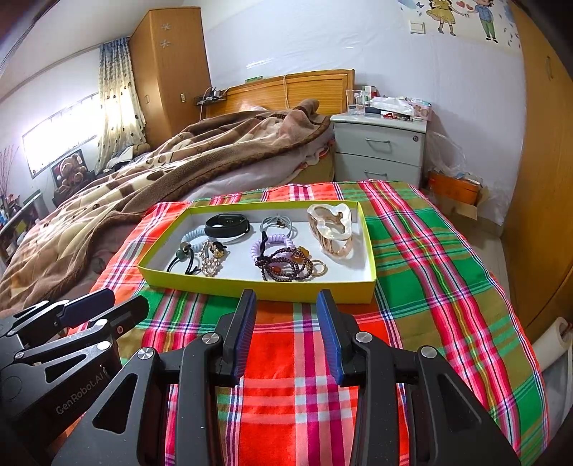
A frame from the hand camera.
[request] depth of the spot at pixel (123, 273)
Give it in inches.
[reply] about 10.8 in
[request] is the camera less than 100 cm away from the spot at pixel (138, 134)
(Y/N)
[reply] N
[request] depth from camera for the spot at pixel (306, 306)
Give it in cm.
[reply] about 20.9 cm
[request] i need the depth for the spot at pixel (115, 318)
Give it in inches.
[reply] about 3.9 in
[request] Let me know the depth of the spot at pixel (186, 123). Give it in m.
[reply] about 1.693 m
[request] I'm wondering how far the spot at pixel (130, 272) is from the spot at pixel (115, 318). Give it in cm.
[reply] about 22.2 cm
